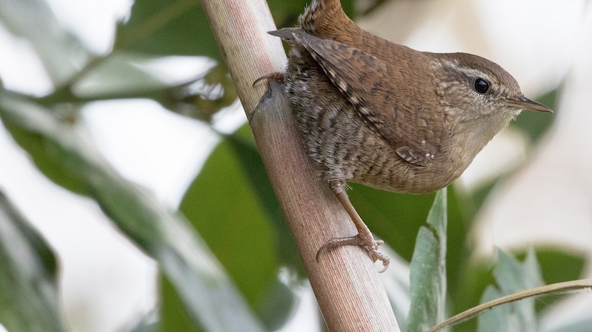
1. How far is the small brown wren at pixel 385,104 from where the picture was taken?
328 millimeters
